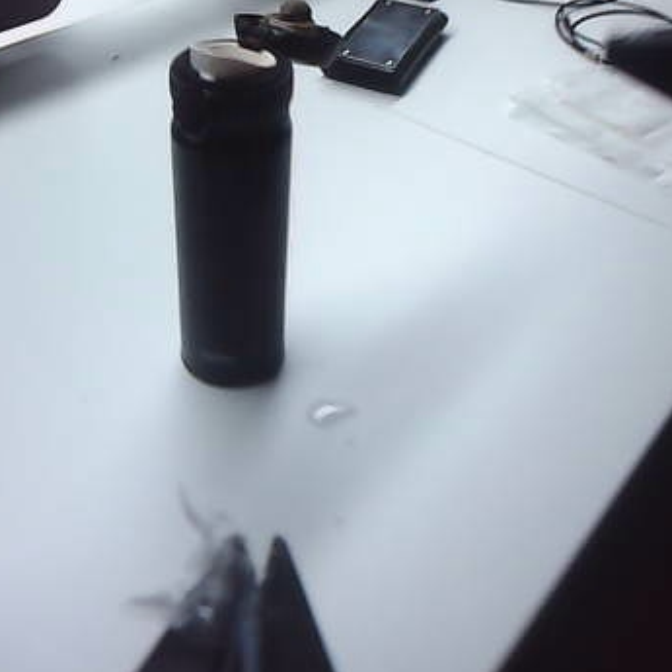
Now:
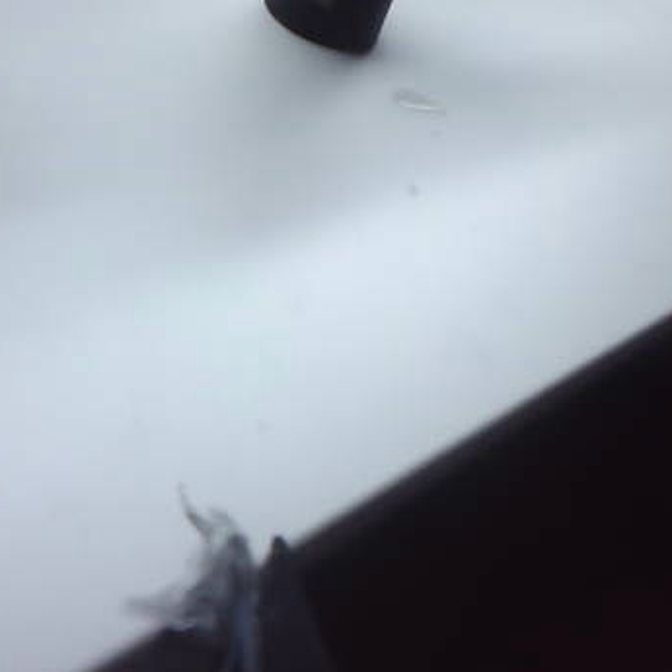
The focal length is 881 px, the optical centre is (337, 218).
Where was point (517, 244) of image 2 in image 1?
[438, 540]
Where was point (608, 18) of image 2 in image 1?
[484, 200]
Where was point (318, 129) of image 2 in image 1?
[253, 492]
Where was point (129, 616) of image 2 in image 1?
out of view
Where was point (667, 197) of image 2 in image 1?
[561, 408]
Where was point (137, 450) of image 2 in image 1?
out of view
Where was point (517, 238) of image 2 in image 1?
[437, 533]
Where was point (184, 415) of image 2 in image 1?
out of view
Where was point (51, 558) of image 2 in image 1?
out of view
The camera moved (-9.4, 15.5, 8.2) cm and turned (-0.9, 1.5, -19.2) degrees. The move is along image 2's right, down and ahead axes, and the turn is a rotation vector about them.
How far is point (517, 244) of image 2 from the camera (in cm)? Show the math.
In image 1: (438, 540)
Lens distortion: small
Without the rotation = (438, 540) rotated by (0.9, -1.5, 19.2) degrees = (306, 536)
Parallax in y = 536 - 244 = 292 px
Pixels from centre = 536 - 218 = 318 px
Depth = (focal length * move down - pixels from centre * move ahead) / parallax = (881 * 15.5 - 318 * 8.2) / 292 = (13655.5 - 2607.6) / 292 = 11047.9 / 292 = 37.8 cm
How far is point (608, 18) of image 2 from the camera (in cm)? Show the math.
In image 1: (484, 200)
Lens distortion: small
Without the rotation = (484, 200) rotated by (0.9, -1.5, 19.2) degrees = (461, 232)
Parallax in y = 232 - 18 = 214 px
Pixels from centre = 232 - 218 = 14 px
Depth = (focal length * move down - pixels from centre * move ahead) / parallax = (881 * 15.5 - 14 * 8.2) / 214 = (13655.5 - 114.8) / 214 = 13540.7 / 214 = 63.3 cm
